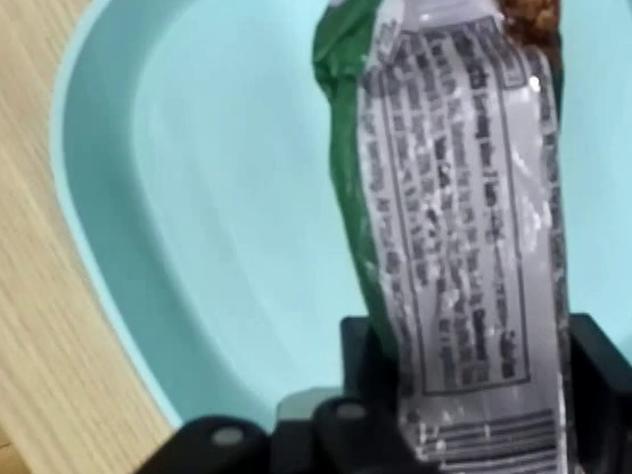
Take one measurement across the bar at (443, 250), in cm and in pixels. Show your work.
True span ≈ 3.5 cm
Endpoints: (351, 255), (564, 244)
Apparent span = √((564 - 351)² + (255 - 244)²) = 213 px
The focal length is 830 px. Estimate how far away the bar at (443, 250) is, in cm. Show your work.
Distance from the camera = focal length × true span / apparent span = 830 × 3.5 / 213 = 13.6 cm
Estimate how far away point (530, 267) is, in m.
0.138
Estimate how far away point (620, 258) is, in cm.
26.3
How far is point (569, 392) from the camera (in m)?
0.147
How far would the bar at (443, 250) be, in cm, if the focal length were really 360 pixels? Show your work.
Distance from the camera = focal length × true span / apparent span = 360 × 3.5 / 213 = 5.9 cm
